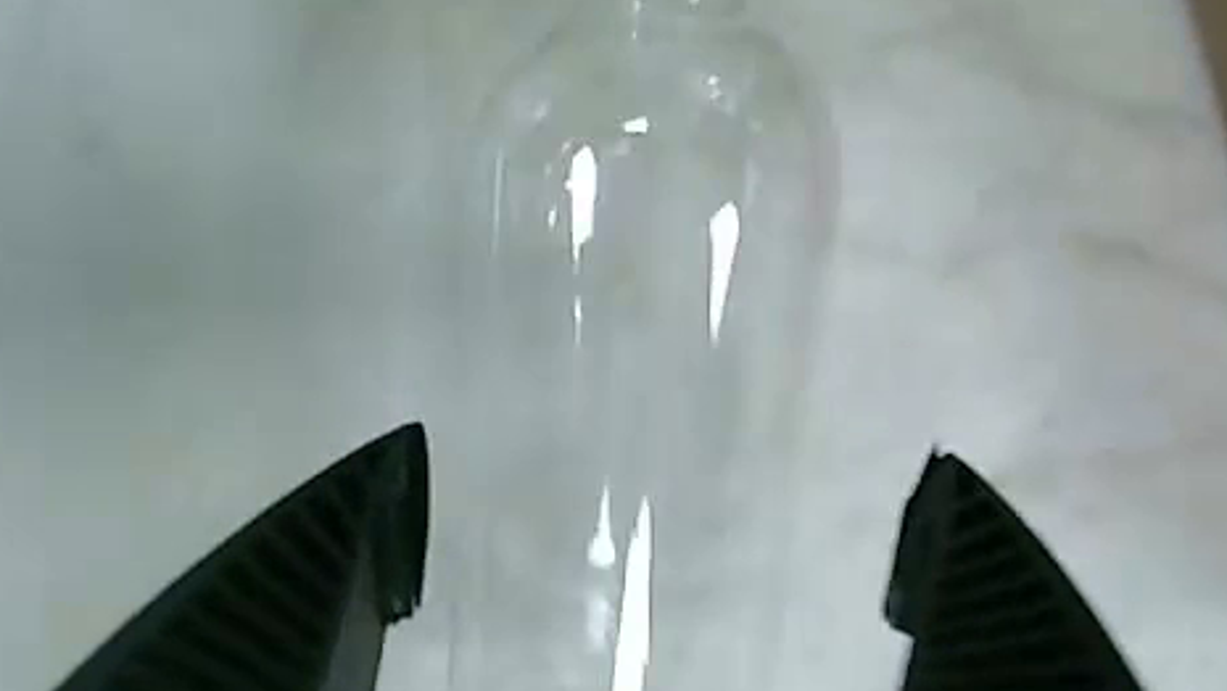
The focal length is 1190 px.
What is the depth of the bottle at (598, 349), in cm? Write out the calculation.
True span: about 4.8 cm
Opposite edges: (466, 337), (802, 369)
Span in pixels = sqrt((802 - 466)^2 + (369 - 337)^2) = 338 px
Depth = focal length * true span / span in pixels = 1190 * 4.8 / 338 = 16.9 cm
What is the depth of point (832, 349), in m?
0.168
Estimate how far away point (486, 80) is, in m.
0.158
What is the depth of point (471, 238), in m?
0.163
